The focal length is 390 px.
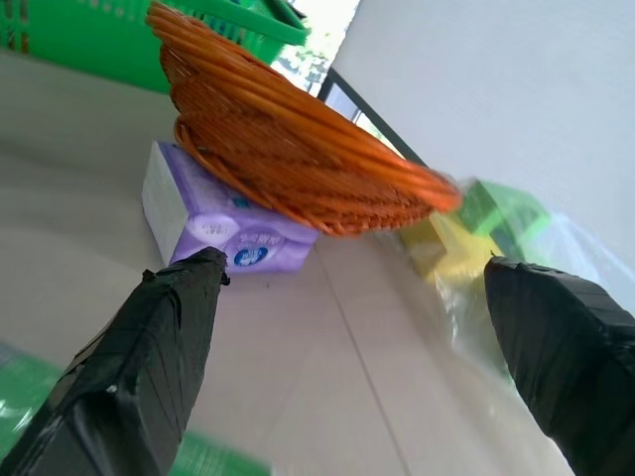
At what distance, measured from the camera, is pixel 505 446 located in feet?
0.91

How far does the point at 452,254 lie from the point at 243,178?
0.786ft

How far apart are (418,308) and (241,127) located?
0.774 ft

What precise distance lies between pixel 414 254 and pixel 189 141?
0.882 ft

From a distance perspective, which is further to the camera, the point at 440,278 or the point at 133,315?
the point at 440,278

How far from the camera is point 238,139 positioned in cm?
23.0

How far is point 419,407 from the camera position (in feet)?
0.90

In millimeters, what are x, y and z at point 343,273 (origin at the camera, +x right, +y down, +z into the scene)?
(28, 31, 360)

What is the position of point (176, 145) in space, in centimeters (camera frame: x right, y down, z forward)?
(-9.8, -6.7, 27.8)

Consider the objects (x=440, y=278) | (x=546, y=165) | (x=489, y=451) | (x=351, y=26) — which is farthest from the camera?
(x=351, y=26)

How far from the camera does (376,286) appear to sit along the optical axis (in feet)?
1.20

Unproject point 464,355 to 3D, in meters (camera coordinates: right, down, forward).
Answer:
(0.131, 0.102, 0.340)

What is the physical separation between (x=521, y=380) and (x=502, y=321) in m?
0.01

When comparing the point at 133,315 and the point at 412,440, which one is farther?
the point at 412,440

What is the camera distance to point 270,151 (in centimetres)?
22.7

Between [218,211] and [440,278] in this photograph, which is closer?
[218,211]

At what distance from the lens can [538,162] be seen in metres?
0.65

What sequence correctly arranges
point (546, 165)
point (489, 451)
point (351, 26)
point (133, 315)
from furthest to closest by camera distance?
point (351, 26) > point (546, 165) > point (489, 451) > point (133, 315)

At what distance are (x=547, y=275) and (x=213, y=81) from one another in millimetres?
194

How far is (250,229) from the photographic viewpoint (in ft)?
0.88

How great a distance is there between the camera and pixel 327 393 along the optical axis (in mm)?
252

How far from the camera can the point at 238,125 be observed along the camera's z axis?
0.22 m

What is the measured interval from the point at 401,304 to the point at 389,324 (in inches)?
1.36
